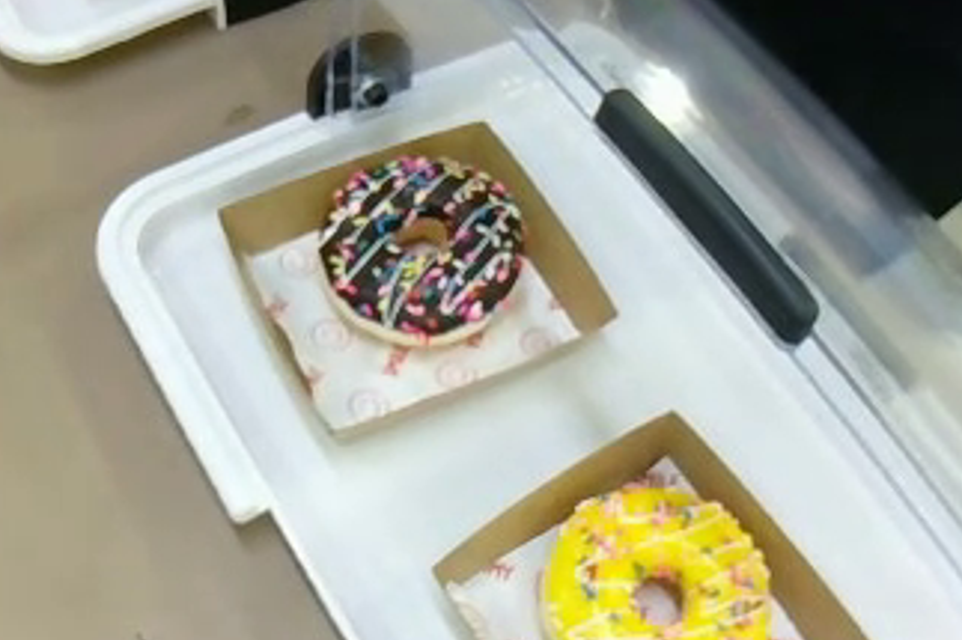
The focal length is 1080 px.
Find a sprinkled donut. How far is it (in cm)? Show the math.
Pixel: (421, 239)
Edges: (320, 250), (522, 250)
Size in the image = 522 − 320 = 202 px
Physical size ≈ 9.0 cm
Depth = focal length × physical size ÷ size in the image = 1080 × 9.0 ÷ 202 = 48.1 cm
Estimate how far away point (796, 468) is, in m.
0.475
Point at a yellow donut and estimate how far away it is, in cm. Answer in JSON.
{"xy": [641, 537], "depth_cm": 41.8}
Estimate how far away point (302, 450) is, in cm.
45.9
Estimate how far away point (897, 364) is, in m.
0.286
